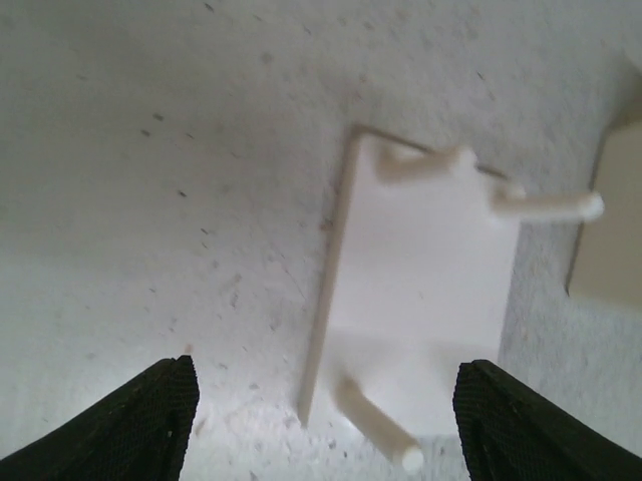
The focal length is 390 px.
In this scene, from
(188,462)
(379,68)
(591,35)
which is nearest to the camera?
(188,462)

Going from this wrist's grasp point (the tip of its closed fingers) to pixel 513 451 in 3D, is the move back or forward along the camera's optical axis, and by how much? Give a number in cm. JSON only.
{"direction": "back", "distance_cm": 2.7}

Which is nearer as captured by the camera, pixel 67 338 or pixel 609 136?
pixel 67 338

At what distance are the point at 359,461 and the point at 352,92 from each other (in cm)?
21.2

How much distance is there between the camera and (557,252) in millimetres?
282

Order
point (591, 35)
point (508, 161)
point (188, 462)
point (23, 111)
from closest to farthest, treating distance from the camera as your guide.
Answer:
point (23, 111), point (188, 462), point (508, 161), point (591, 35)

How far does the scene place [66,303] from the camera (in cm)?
16.9

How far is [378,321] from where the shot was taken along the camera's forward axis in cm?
21.2

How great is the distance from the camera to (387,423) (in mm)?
167

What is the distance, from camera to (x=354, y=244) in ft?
0.676

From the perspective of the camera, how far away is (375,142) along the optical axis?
208 millimetres

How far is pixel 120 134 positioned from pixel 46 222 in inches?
1.94

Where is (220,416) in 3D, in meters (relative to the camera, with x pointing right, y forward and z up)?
(-0.054, 0.196, -0.086)

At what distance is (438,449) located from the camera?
0.248 metres

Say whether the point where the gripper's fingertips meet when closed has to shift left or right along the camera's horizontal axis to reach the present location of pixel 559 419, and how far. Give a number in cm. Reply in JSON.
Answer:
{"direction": "right", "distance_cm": 3.7}

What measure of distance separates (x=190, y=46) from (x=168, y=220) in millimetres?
84

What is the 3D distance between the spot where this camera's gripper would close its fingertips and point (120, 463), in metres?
0.047

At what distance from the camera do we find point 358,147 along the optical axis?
20.6 centimetres

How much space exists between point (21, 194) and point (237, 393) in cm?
13.2

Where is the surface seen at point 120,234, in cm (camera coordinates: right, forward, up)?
(-9.3, 17.6, 0.5)

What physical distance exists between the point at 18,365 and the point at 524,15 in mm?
353

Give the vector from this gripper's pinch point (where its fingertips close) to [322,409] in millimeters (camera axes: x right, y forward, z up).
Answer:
(-3, 106, -51)

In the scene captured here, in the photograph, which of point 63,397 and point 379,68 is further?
point 379,68

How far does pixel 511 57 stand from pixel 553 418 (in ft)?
0.874

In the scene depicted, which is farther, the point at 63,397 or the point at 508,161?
the point at 508,161

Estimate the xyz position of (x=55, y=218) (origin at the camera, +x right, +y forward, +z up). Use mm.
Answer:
(-117, 166, 11)

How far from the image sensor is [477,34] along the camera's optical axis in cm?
25.0
